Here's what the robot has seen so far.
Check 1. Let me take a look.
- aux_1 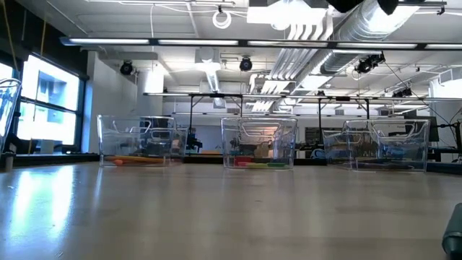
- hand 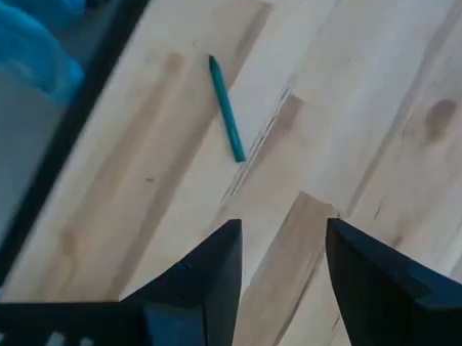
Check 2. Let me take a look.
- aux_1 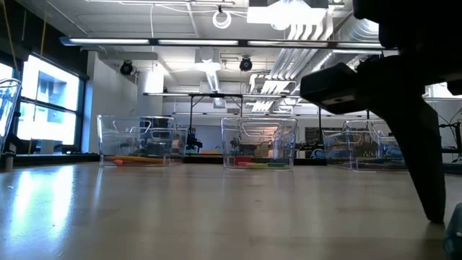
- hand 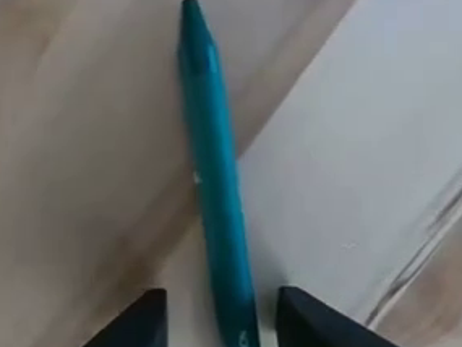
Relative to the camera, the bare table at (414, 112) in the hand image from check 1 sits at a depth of 24.9 centimeters.
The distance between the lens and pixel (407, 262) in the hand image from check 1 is 7.2 centimeters.
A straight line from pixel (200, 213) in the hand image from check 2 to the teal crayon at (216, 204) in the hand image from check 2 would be 0.4 centimeters long.
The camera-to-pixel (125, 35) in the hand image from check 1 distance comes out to 28.9 centimeters.
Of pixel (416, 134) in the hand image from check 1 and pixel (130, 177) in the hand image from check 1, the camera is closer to pixel (416, 134) in the hand image from check 1.
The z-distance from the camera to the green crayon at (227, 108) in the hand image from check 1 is 27.2 centimeters.
